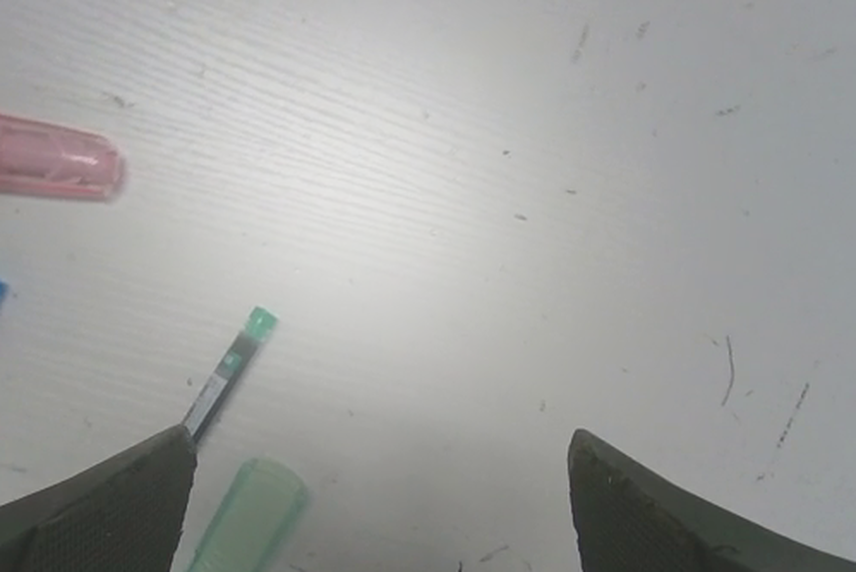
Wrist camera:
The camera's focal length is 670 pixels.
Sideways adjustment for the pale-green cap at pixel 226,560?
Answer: 60 millimetres to the left.
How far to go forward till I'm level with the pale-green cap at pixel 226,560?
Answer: Approximately 19 millimetres.
